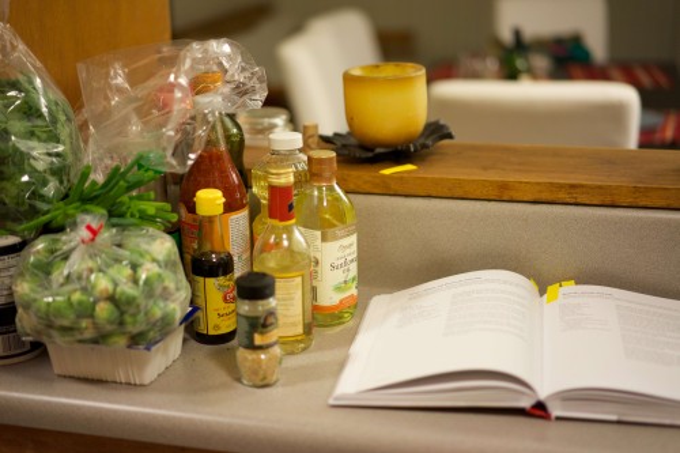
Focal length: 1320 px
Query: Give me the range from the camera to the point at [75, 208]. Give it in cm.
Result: about 134.8 cm
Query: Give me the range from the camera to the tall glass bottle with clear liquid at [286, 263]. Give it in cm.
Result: about 140.2 cm
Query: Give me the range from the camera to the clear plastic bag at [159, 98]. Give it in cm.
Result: about 144.7 cm
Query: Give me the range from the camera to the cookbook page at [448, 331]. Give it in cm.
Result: about 137.3 cm
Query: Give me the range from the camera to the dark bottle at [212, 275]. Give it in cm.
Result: about 140.8 cm
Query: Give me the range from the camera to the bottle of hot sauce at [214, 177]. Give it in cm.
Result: about 145.8 cm
